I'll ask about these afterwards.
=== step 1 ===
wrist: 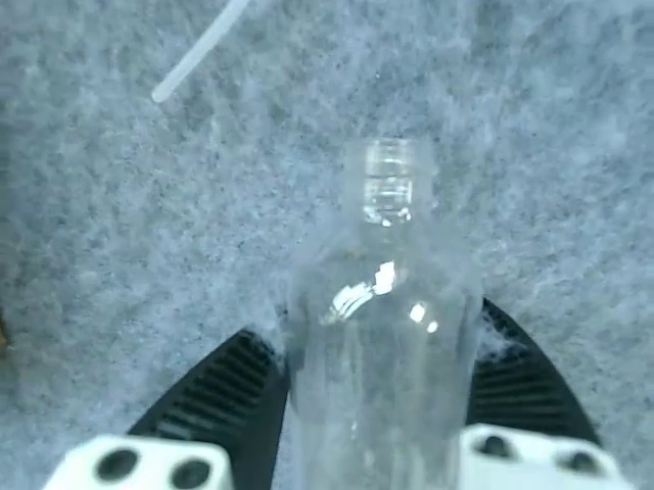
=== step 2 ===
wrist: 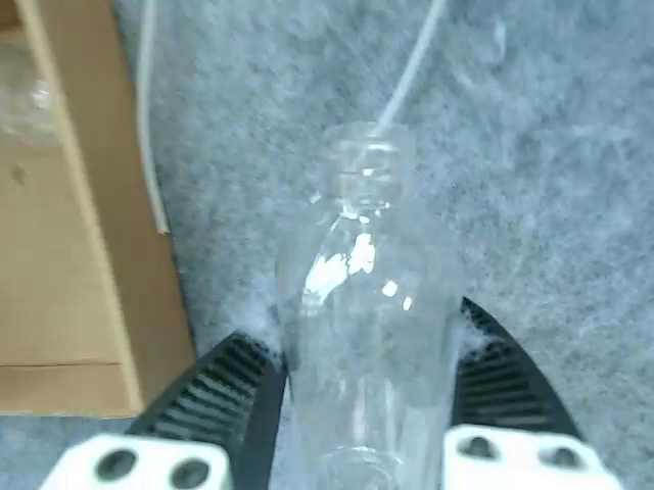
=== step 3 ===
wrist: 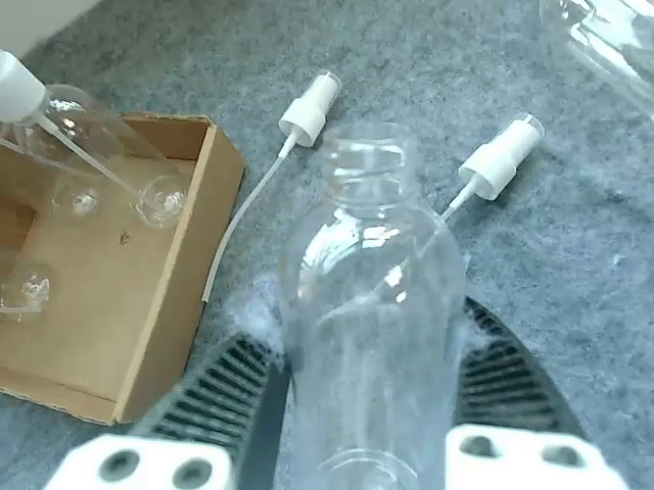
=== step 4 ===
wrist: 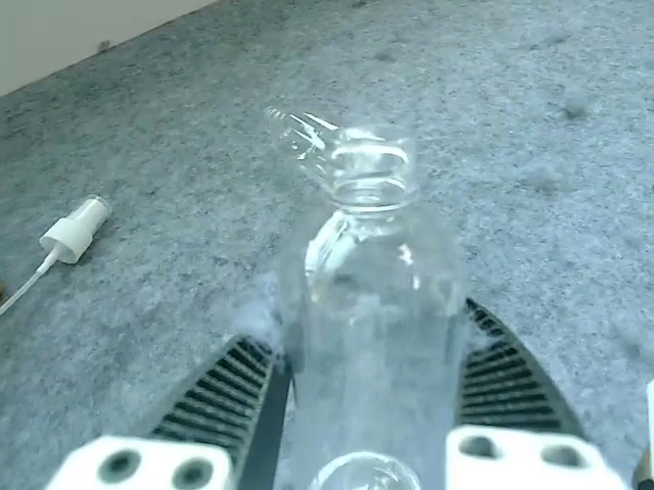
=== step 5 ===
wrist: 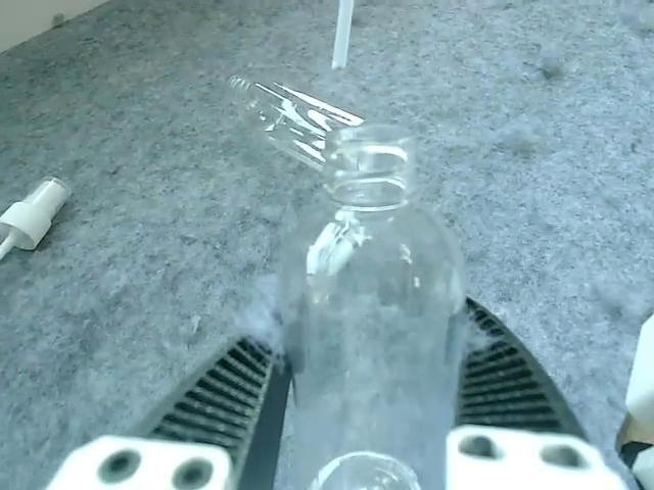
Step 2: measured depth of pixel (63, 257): 8.2 inches.
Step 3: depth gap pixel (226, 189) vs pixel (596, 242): 1.7 inches.
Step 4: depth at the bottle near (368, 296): 4.2 inches.
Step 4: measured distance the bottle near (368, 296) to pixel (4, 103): 16.6 inches.
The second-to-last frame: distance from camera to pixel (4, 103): 15.4 inches.
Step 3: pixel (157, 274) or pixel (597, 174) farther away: Pixel (157, 274).
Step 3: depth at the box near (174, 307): 8.9 inches.
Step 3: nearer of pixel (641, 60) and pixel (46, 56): Pixel (641, 60).
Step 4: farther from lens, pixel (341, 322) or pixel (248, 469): Pixel (341, 322).
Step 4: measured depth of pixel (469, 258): 10.1 inches.
